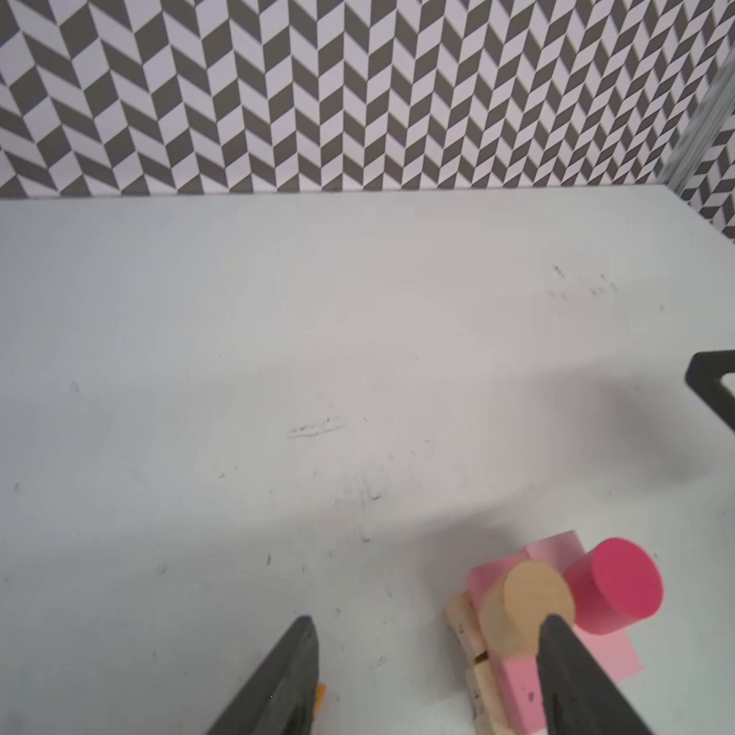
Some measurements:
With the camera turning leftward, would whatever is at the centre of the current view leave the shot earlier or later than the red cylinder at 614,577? Later
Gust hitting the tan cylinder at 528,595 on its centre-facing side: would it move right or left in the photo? Right
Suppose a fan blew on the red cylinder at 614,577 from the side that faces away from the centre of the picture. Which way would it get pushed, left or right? Left
